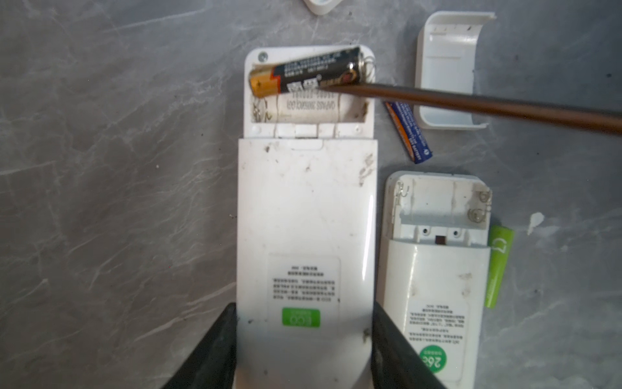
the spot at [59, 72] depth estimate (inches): 5.2
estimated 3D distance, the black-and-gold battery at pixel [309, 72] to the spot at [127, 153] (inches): 4.8
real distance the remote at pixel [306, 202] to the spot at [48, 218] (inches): 6.6
